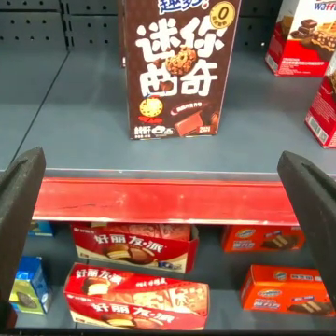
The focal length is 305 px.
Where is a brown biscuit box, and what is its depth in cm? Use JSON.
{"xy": [178, 64], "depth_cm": 26.1}
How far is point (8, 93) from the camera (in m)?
0.371
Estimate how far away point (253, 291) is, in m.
0.528
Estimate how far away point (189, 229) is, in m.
0.578
